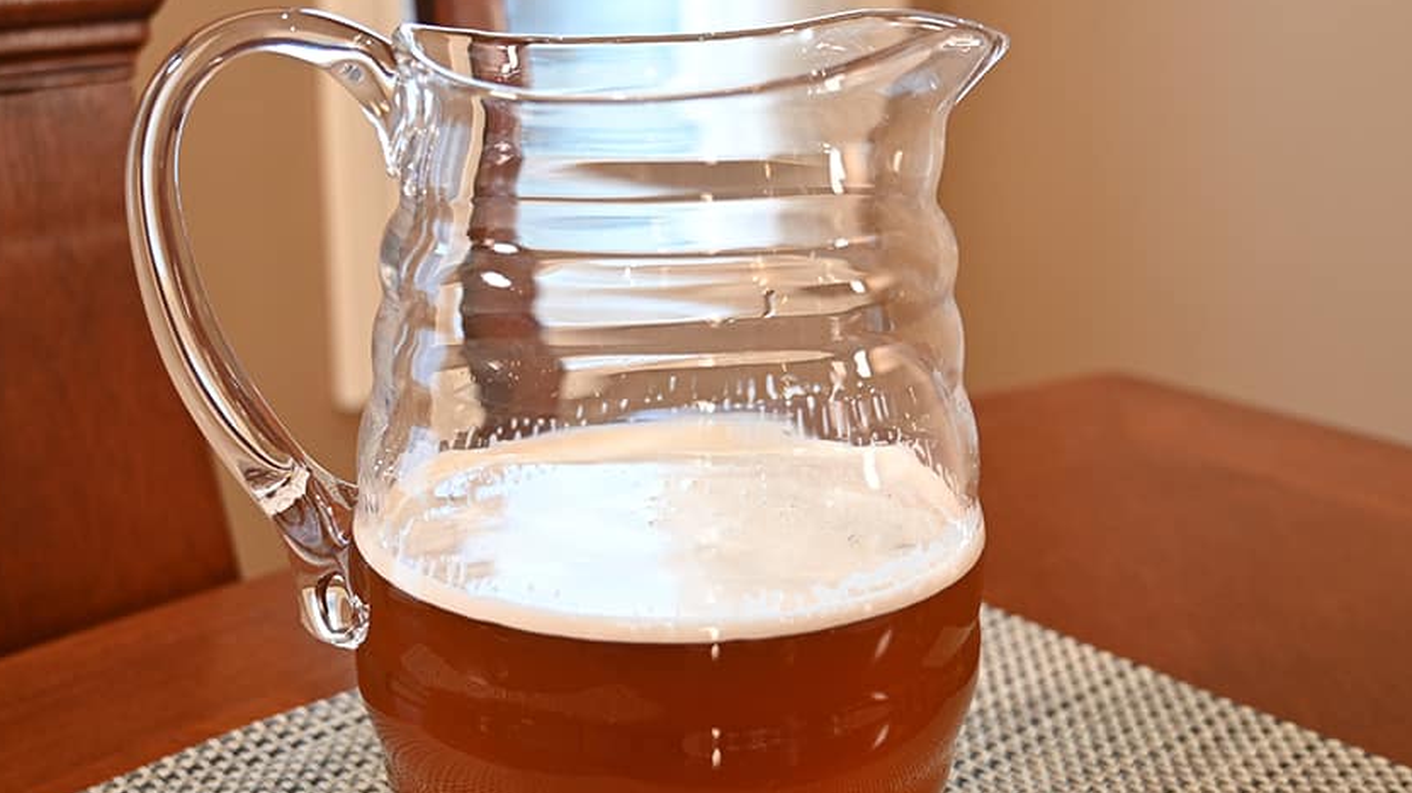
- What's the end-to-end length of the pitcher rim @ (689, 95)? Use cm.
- around 13.2 centimetres
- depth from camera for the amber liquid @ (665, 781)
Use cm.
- around 60.7 centimetres
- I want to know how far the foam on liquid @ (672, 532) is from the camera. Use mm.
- around 626 millimetres
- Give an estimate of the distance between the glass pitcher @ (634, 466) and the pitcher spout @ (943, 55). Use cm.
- around 11.5 centimetres
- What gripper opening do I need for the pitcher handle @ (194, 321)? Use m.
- around 0.065 metres
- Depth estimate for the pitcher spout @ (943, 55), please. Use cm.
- around 64.7 centimetres
